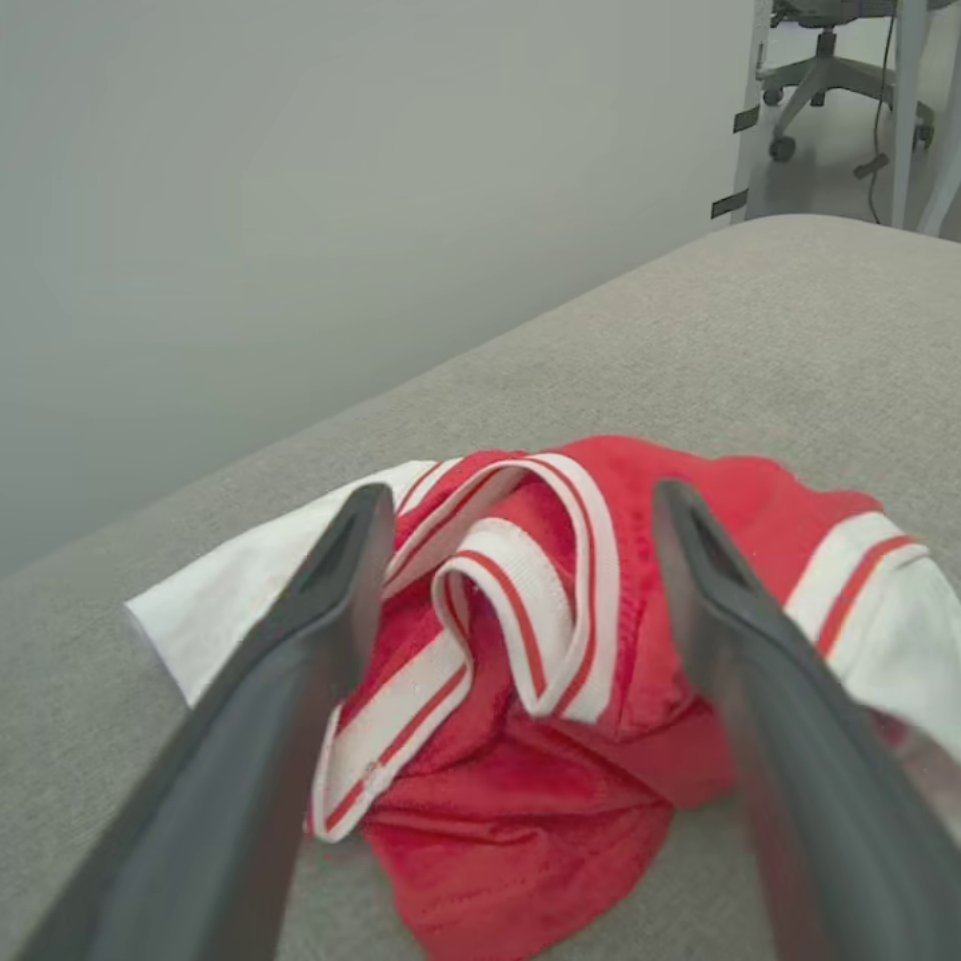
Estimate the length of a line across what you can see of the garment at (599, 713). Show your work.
Real size ≈ 11.7 cm
Edges: (527, 453), (644, 872)
Size in pixels = √((644 − 527)² + (872 − 453)²) = 435 px
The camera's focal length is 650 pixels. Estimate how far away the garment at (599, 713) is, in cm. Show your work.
Distance = focal length × real size / size in pixels = 650 × 11.7 / 435 = 17.5 cm
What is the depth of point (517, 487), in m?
0.184
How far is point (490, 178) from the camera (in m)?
0.541
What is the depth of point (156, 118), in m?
0.391
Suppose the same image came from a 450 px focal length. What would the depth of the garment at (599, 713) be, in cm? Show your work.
Distance = focal length × real size / size in pixels = 450 × 11.7 / 435 = 12.1 cm
